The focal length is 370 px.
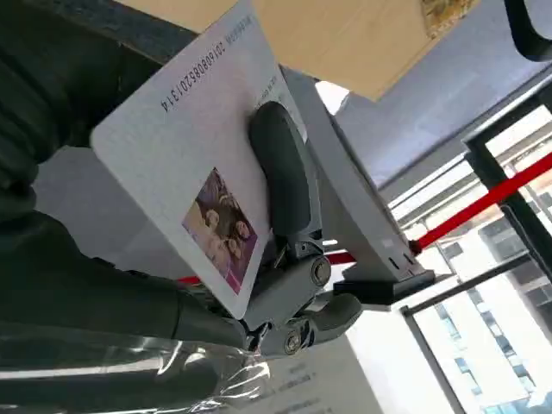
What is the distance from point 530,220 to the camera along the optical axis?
2.88 meters

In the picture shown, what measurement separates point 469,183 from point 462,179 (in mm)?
71

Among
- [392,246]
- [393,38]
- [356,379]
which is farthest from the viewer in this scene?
[356,379]

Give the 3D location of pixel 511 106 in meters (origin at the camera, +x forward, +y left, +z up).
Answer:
(2.885, -1.897, 0.808)

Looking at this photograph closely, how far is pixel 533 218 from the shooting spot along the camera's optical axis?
2869mm

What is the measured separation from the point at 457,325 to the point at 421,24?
363.7 centimetres

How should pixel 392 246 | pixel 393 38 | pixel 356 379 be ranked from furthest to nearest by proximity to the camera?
pixel 356 379, pixel 392 246, pixel 393 38

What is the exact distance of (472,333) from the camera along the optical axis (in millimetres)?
3367

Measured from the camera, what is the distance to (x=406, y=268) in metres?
1.21

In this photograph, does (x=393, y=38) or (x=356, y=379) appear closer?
(x=393, y=38)

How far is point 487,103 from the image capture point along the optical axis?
2.83m

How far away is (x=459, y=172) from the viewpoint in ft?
11.26

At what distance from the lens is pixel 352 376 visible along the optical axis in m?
2.84

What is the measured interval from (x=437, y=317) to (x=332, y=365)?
1375mm

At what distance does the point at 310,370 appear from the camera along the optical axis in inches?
115.77

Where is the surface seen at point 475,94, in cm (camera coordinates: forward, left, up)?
(259.3, -143.3, 80.8)

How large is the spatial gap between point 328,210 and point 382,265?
10.33 inches

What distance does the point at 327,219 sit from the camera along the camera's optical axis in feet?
4.20

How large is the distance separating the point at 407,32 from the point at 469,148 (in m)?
3.14

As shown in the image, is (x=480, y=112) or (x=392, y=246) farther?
(x=480, y=112)

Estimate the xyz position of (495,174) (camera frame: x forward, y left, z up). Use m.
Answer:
(3.051, -1.860, 0.274)

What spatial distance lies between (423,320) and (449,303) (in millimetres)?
345

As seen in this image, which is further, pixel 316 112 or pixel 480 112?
pixel 480 112
